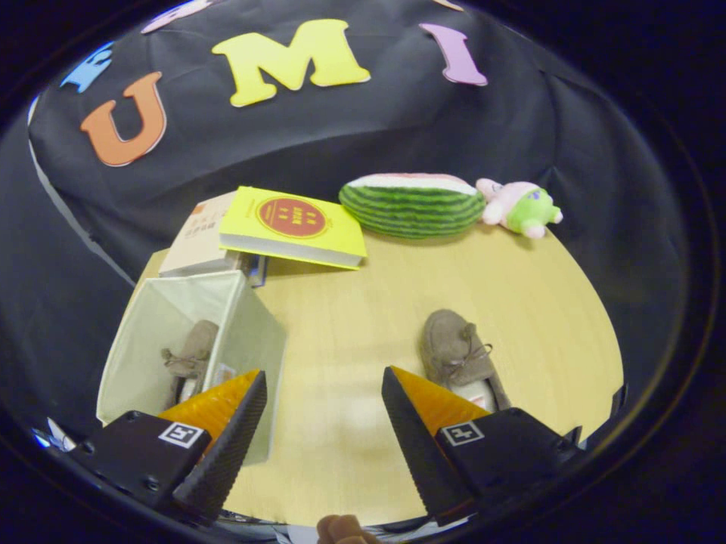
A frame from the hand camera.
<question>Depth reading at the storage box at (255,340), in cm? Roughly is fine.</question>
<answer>The camera is 27 centimeters from the storage box at (255,340).</answer>
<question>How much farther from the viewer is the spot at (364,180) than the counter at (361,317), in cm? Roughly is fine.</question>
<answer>Around 6 centimeters deeper.</answer>
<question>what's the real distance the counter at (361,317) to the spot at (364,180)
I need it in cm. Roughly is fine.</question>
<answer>Just about 30 centimeters.</answer>
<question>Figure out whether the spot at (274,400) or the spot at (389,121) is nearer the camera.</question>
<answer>The spot at (274,400), it seems.</answer>
